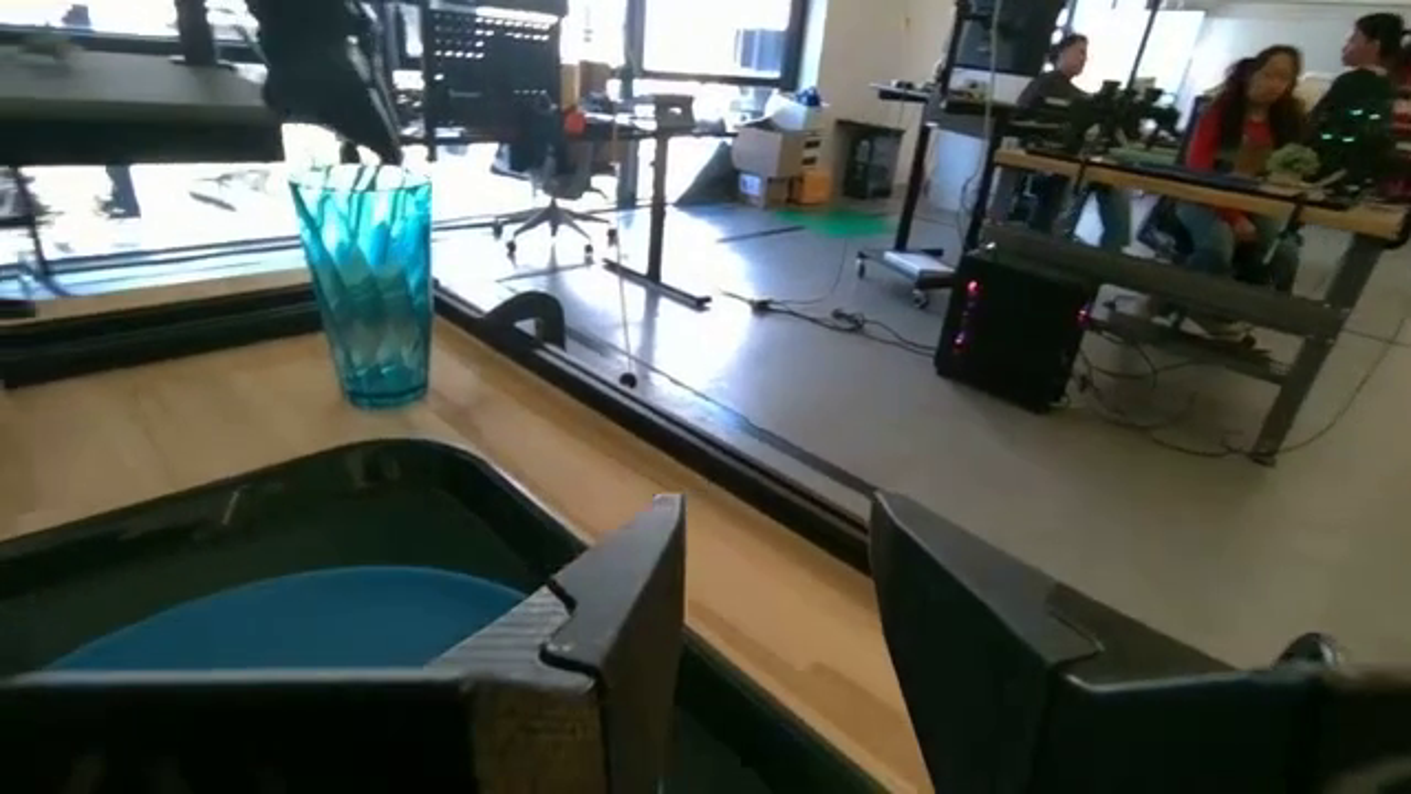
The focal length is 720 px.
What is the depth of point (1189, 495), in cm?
223.6
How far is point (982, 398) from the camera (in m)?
2.694
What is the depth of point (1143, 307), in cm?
289.9
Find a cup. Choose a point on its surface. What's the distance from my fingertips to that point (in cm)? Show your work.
Where the fingertips would meet: at (787, 521), depth ≈ 10.9 cm
Cup: at (360, 201), depth ≈ 45.6 cm
Forward = object depth - fingertip depth = 45.6 - 10.9 = 34.7 cm
Right of the fingertips ≈ -23.8 cm
Down from the fingertips ≈ -14.4 cm
Straight-line distance = √(forward² + right² + down²) = √(34.7² + (-23.8)² + (-14.4)²) = 44.5 cm
